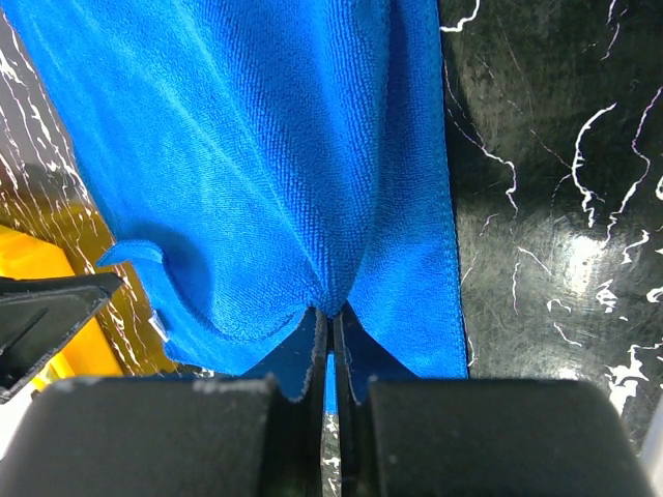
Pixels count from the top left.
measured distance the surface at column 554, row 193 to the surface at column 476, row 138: 0.033 metres
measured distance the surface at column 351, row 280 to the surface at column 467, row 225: 0.058 metres
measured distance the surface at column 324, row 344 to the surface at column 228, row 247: 0.151 metres
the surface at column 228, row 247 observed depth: 0.238 metres
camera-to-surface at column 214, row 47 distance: 0.154 metres
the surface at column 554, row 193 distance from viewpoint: 0.140 metres
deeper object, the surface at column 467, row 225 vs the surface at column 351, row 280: The surface at column 467, row 225
